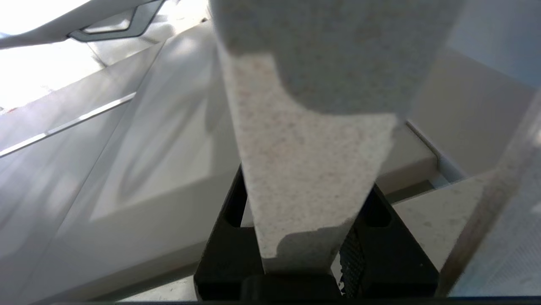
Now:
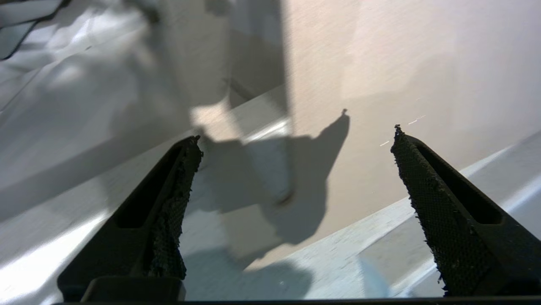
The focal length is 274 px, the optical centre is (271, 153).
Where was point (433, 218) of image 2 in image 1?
on the gripper
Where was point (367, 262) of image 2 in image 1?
out of view
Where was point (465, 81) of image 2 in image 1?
out of view
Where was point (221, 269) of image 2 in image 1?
out of view
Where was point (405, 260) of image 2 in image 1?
out of view
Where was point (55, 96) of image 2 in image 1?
[178, 80]
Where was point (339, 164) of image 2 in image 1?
out of view
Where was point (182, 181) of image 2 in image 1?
on the gripper
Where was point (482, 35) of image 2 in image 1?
out of view
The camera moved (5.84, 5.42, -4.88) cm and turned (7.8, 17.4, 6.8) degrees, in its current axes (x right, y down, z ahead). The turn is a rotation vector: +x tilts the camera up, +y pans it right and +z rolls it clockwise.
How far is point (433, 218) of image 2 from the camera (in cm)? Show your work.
In image 1: it moves with the camera, so can't triangulate
Depth ≈ 9.1 cm
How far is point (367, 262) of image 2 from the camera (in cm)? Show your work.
In image 1: out of view, so can't triangulate
Depth ≈ 24.5 cm
